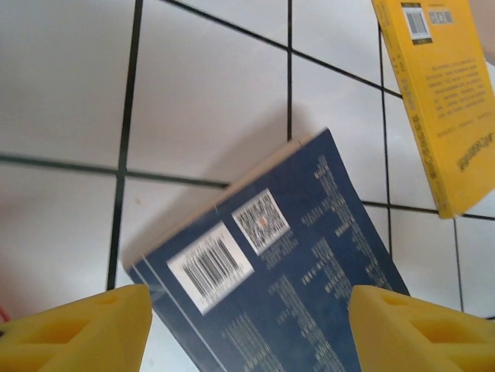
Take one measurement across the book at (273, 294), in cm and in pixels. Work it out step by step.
Actual size ≈ 13.1 cm
Edge pixels: (189, 356), (372, 223)
Apparent size = √((372 − 189)² + (356 − 223)²) = 226 px
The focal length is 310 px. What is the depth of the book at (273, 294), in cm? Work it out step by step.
Distance = focal length × actual size / apparent size = 310 × 13.1 / 226 = 18.0 cm
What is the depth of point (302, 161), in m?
0.174
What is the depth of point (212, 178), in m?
0.168
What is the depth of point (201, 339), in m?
0.144
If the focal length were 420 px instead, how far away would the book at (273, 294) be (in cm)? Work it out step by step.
Distance = focal length × actual size / apparent size = 420 × 13.1 / 226 = 24.3 cm
